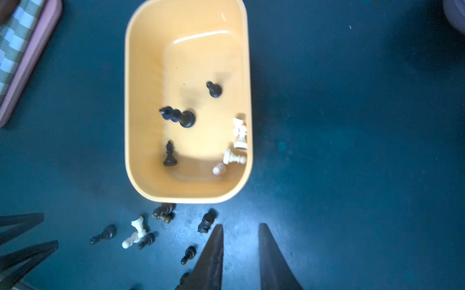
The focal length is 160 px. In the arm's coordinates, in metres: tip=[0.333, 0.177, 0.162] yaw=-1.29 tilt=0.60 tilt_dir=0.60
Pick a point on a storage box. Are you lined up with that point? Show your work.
Storage box: pixel (141, 100)
Going straight down, the gripper lands at: (257, 189)
Gap right in the image ~ -0.157 m
Gap up in the image ~ 0.118 m
Image right, in the arm's axes = (cos(yaw), sin(yaw)) = (cos(-1.29), sin(-1.29)) = (0.277, -0.961)
Image up, in the arm's axes = (-sin(yaw), cos(yaw)) = (0.961, 0.277)
Move = gap right * image right + gap up * image up = -0.157 * (0.277, -0.961) + 0.118 * (0.961, 0.277) = (0.070, 0.184) m
Goal = tip + move = (0.333, 0.177) + (0.070, 0.184) = (0.403, 0.361) m
Distance to move = sqrt(0.070**2 + 0.184**2) = 0.197 m
Lined up (within 0.02 m)? 0.197 >= 0.02, so no
